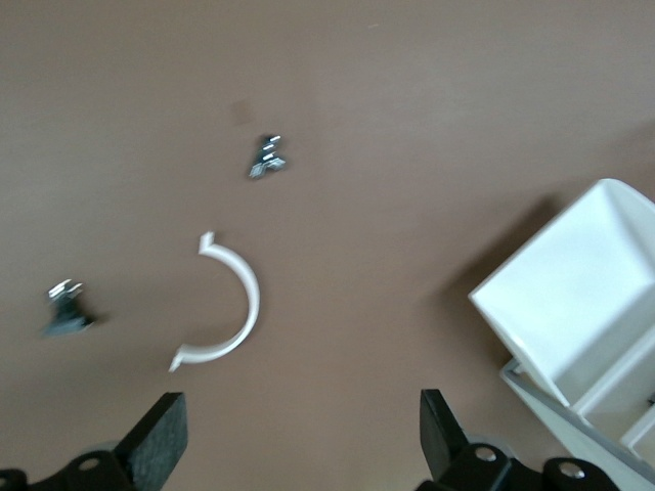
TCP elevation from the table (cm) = 41.0
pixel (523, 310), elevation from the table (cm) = 3.4
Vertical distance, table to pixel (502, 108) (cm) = 0.0
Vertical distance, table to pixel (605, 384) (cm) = 16.5
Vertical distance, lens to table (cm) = 56.2
